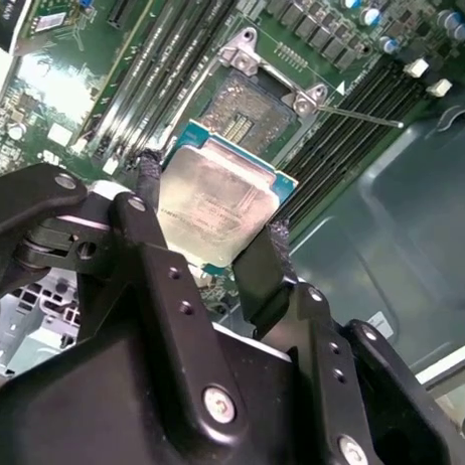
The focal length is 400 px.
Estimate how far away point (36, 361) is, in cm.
27.1
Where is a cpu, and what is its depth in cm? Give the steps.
Pixel: (221, 201)
Endpoints: (163, 173), (258, 230)
Size in the image = sqrt((258 - 163)**2 + (230 - 173)**2) = 111 px
Real size ~ 4.1 cm
Distance = focal length * real size / size in the image = 400 * 4.1 / 111 = 14.8 cm
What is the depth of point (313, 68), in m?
0.236
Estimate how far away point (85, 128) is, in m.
0.234
